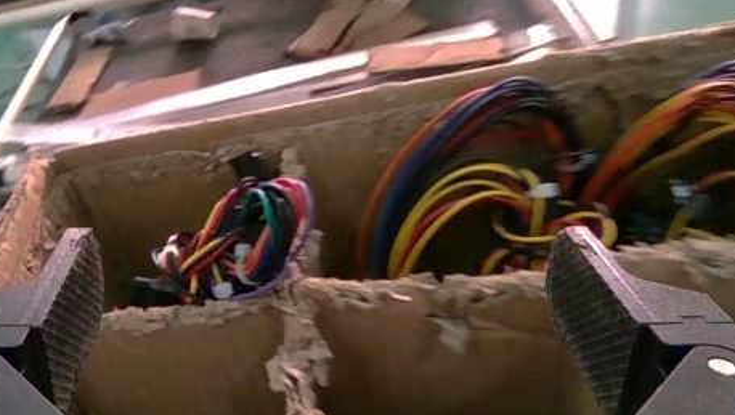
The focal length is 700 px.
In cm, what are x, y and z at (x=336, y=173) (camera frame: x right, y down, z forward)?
(-1.5, -1.5, 30.5)

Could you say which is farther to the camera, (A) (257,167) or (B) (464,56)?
(B) (464,56)

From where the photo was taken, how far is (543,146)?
0.291 m

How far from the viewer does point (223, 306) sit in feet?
0.780

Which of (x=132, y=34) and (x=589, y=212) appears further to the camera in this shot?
(x=132, y=34)

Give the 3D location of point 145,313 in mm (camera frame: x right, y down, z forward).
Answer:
(-79, 38, 241)

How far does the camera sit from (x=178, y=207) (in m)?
0.310

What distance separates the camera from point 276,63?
1445mm

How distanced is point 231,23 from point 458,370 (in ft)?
4.887

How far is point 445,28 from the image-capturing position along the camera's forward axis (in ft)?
4.731

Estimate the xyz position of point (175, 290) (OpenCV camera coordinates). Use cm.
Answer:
(-7.1, 3.1, 25.0)

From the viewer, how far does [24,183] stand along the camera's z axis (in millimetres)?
274

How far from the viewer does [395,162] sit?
0.950ft

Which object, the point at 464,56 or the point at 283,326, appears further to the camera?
the point at 464,56

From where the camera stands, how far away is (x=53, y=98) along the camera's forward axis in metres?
1.470

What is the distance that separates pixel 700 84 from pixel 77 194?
251 millimetres

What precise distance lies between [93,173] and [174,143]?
40 millimetres

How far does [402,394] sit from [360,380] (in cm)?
1.7

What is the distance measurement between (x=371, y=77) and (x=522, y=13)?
13.58 inches

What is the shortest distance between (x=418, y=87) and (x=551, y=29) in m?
1.164

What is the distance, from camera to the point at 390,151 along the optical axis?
303mm
